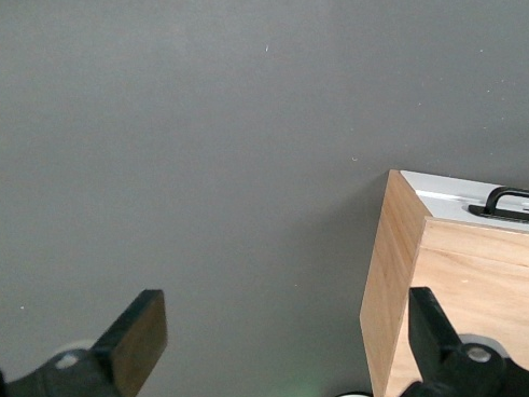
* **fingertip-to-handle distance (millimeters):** 375
